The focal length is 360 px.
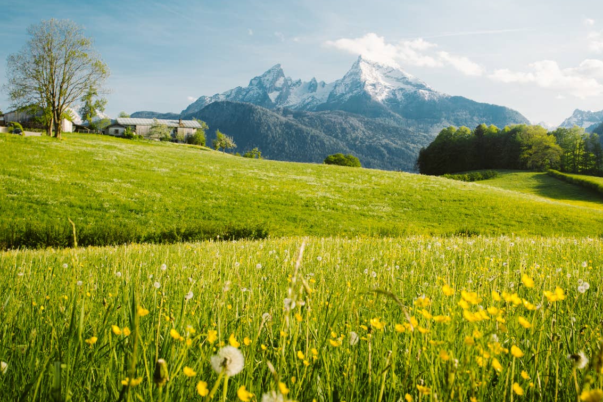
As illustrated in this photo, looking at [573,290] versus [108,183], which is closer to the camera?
[573,290]

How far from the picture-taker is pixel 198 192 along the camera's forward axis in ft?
90.0

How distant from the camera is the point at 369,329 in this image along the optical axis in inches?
113

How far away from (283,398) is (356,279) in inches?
129

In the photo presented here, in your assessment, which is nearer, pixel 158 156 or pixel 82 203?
pixel 82 203

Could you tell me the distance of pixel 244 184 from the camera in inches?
1258

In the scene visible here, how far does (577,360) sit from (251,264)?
448cm

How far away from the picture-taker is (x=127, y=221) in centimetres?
1919

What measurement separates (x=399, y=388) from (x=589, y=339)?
1619mm

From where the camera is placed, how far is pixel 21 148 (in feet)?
115

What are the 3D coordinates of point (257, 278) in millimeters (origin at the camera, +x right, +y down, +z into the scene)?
(-499, 881, 4220)

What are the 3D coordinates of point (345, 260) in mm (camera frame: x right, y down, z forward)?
(747, 991, 6121)

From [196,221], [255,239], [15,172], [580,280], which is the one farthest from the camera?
[15,172]

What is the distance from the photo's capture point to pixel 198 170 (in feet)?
122

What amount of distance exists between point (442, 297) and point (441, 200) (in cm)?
3025

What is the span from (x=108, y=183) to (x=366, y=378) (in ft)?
94.3

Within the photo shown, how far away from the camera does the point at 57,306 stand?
10.2 feet

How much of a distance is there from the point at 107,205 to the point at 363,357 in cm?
2252

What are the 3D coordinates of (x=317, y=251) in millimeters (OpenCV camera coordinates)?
(317, 957, 6931)

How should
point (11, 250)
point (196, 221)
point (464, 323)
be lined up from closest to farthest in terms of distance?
point (464, 323) < point (11, 250) < point (196, 221)

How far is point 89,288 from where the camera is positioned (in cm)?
338

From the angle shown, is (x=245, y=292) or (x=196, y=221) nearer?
(x=245, y=292)

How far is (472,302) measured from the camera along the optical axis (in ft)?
4.53
